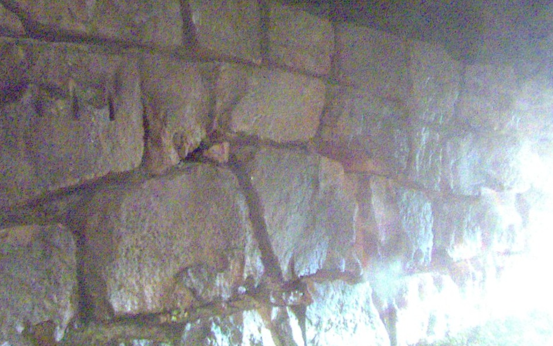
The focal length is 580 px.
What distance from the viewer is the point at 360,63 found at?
433 cm

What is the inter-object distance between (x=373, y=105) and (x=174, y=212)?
1.95m

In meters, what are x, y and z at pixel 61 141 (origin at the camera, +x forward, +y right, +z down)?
(2.55, -0.97, -0.14)

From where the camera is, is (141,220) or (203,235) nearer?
(141,220)

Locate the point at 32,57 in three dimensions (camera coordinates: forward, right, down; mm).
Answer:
(2487, -1073, -490)

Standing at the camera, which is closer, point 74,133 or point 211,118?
point 74,133

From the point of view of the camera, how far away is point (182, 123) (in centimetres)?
305

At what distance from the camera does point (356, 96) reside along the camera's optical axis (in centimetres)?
420

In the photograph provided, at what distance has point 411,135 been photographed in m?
4.75

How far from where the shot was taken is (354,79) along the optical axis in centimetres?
444

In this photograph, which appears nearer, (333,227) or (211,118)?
(211,118)

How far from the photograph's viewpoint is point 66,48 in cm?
256

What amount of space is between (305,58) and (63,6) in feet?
5.58

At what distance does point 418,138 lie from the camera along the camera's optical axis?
15.6ft

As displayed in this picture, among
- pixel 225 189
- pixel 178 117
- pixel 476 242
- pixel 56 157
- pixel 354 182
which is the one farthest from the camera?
pixel 476 242

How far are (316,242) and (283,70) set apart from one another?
3.54ft

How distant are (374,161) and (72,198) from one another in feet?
7.83

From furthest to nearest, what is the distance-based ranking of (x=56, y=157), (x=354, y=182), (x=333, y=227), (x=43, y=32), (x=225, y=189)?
(x=354, y=182), (x=333, y=227), (x=225, y=189), (x=43, y=32), (x=56, y=157)

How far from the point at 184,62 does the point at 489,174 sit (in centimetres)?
363

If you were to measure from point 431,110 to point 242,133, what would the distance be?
2.17 m

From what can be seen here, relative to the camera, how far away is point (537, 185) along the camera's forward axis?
6733mm

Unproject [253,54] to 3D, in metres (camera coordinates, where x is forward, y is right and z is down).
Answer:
(3.54, -0.14, -0.68)

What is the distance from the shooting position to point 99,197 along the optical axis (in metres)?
2.71
